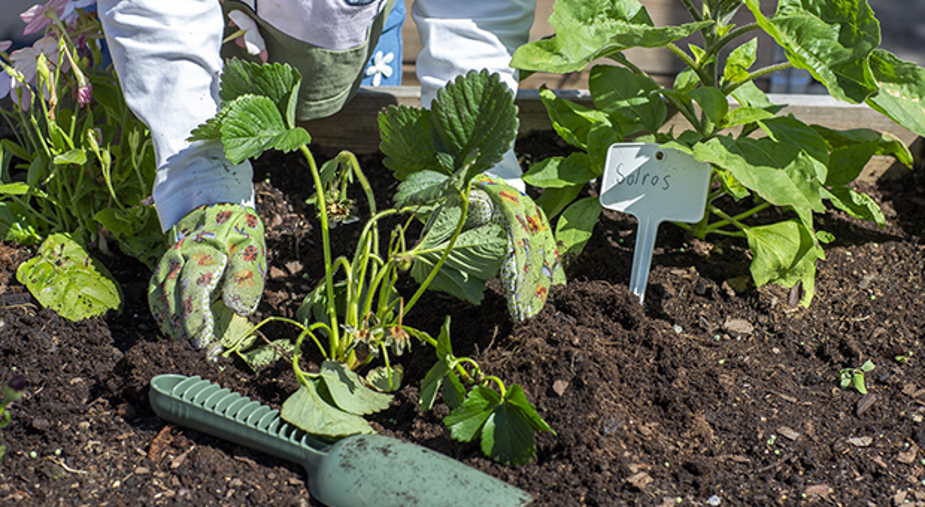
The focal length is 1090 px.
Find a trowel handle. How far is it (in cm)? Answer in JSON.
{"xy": [230, 418], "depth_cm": 75.8}
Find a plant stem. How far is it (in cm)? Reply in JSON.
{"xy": [325, 252], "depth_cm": 82.0}
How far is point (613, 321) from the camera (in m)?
0.889
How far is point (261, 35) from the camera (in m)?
1.001
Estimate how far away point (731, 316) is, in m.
0.957
